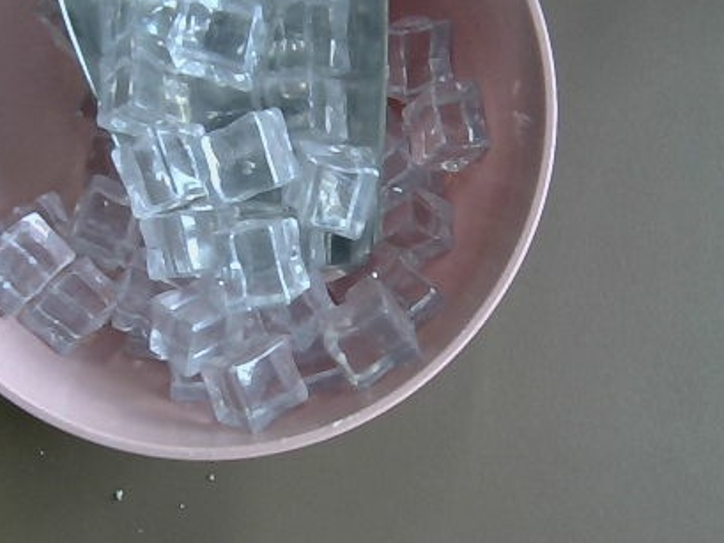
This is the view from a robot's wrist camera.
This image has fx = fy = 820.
In this photo, of the spot at (277, 204) and the spot at (501, 418), the one closer to the camera is the spot at (277, 204).
Measured from the camera, the farther of the spot at (455, 128) and the spot at (595, 140) is the spot at (595, 140).
Along the camera's viewing axis, the spot at (59, 131) is 12.2 inches out.
